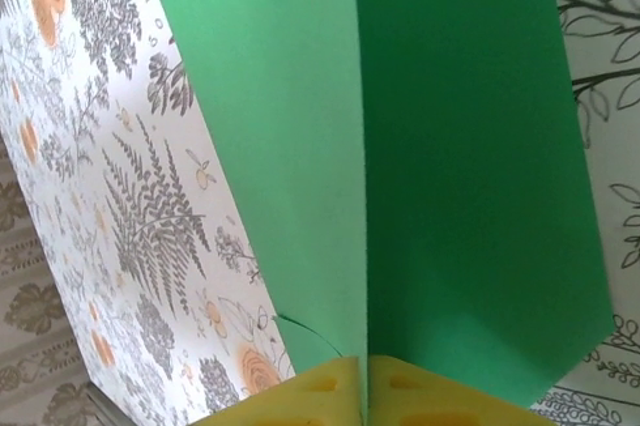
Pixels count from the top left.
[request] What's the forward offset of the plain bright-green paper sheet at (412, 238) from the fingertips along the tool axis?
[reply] 0.5 centimetres
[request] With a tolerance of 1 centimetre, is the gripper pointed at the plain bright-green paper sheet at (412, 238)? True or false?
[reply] False
